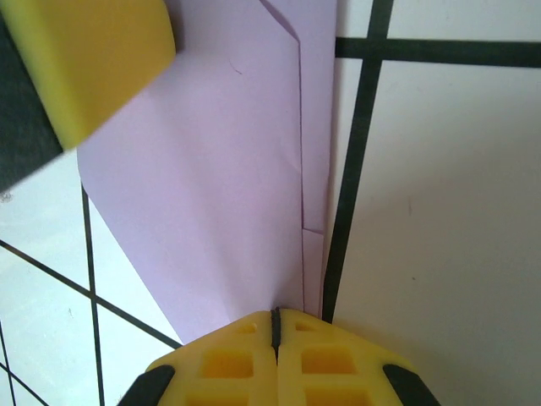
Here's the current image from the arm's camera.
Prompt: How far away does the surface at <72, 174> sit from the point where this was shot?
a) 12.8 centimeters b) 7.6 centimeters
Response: a) 12.8 centimeters

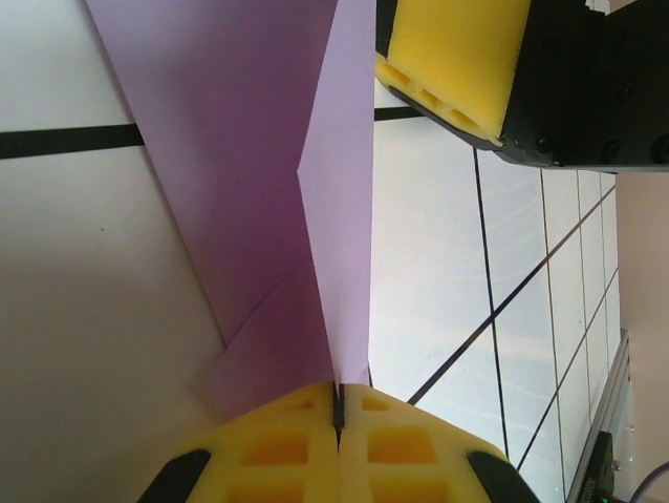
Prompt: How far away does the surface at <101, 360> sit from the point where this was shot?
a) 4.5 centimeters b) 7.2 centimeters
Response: b) 7.2 centimeters

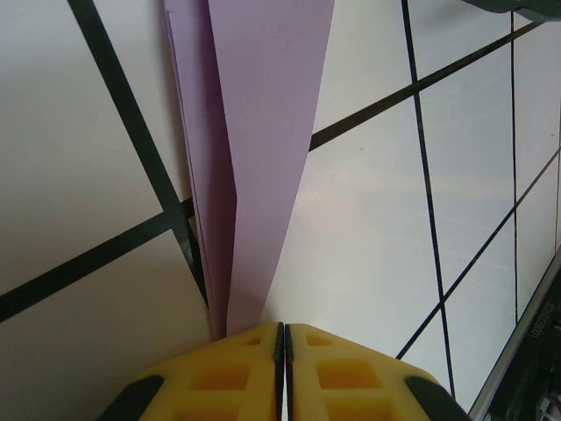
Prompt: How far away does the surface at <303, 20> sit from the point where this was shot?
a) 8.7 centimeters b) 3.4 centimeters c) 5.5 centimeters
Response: a) 8.7 centimeters

